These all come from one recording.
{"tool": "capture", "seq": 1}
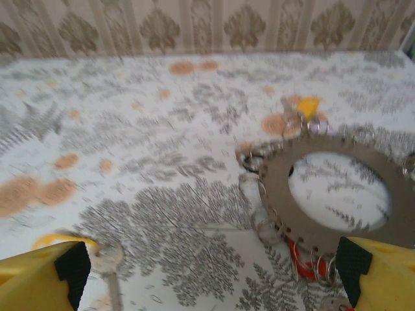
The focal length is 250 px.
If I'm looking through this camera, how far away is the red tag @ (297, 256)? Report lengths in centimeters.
The depth is 18.7 centimeters.
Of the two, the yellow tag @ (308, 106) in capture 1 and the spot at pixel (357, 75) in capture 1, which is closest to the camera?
It's the yellow tag @ (308, 106) in capture 1.
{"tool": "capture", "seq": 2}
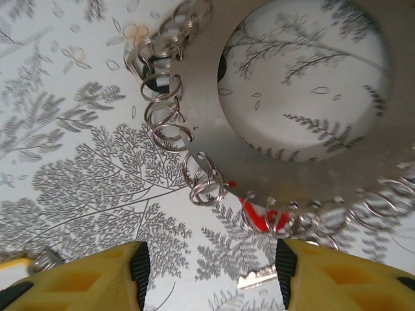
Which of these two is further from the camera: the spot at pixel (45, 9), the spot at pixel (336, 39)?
Looks like the spot at pixel (45, 9).
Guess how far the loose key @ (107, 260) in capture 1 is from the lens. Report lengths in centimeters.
19.6 centimeters from the camera.
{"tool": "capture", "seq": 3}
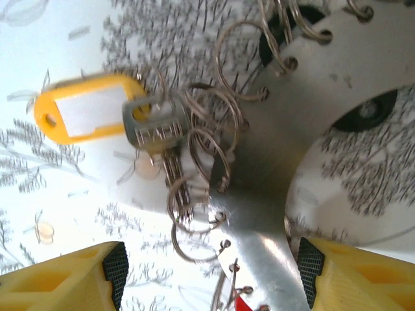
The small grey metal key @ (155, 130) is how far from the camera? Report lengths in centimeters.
Estimated at 9.0 centimeters.
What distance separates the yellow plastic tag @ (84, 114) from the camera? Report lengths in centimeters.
It's roughly 10.1 centimeters from the lens.
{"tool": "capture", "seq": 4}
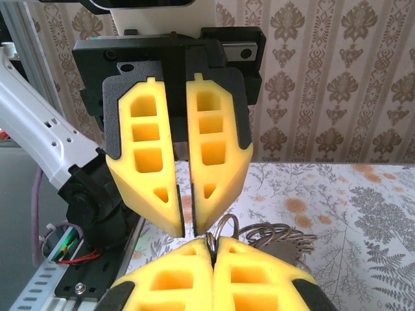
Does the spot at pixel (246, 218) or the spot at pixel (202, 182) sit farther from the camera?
The spot at pixel (246, 218).
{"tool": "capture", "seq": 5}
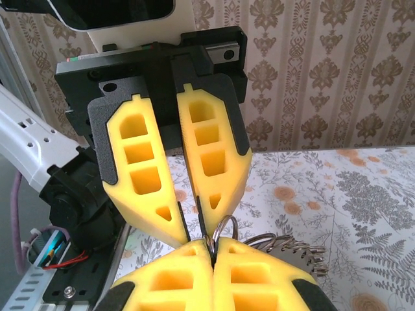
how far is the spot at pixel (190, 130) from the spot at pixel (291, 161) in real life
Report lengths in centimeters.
About 49.3 centimeters apart.
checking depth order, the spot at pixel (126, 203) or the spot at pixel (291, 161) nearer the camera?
The nearer one is the spot at pixel (126, 203).
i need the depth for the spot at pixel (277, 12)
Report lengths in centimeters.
It's roughly 51.3 centimeters from the lens.
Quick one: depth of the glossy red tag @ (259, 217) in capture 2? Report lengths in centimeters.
Close to 14.4 centimeters.
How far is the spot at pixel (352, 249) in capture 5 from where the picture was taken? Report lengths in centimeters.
Approximately 36.4 centimeters.
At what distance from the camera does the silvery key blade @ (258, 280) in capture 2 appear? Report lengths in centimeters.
Approximately 14.9 centimeters.
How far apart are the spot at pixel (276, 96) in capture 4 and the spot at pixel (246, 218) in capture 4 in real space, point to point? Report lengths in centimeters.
My estimate is 30.6 centimeters.
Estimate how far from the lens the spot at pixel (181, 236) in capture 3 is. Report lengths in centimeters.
11.0 centimeters, roughly.
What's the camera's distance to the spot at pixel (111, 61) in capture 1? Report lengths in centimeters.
It's roughly 40.7 centimeters from the lens.
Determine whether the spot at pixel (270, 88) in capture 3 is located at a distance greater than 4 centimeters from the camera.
yes
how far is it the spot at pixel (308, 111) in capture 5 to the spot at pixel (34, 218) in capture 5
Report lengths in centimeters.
Roughly 63.0 centimeters in a straight line.
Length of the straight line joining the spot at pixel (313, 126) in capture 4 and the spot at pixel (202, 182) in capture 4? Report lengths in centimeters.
I get 59.9 centimeters.
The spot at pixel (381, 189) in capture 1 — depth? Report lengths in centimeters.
22.8 centimeters from the camera.
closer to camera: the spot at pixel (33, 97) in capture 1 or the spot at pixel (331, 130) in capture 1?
I'd say the spot at pixel (331, 130) in capture 1.
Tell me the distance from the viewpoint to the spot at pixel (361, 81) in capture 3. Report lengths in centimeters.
Its depth is about 7.4 centimeters.
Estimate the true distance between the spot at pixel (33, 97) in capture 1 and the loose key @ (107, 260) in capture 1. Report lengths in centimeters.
I'd say 27.8 centimeters.
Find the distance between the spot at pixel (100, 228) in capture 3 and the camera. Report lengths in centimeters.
I'd estimate 11.7 centimeters.
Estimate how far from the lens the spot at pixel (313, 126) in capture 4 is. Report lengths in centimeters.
It's about 63.0 centimeters away.
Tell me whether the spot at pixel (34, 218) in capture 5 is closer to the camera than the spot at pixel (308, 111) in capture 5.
yes
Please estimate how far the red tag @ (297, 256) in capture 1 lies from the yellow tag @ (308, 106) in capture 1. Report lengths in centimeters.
Looks like 18.7 centimeters.
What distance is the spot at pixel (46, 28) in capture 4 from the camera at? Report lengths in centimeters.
The camera is 54.4 centimeters from the spot at pixel (46, 28) in capture 4.
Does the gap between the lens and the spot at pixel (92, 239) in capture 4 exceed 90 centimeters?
no
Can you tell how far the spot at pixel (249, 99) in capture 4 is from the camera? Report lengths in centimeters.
Somewhere near 15.5 centimeters.
